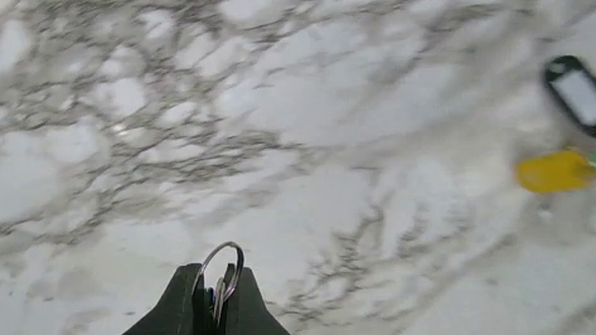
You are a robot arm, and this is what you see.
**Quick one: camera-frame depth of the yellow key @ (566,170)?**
~26.5 centimetres

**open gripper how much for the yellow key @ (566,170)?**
~2.1 centimetres

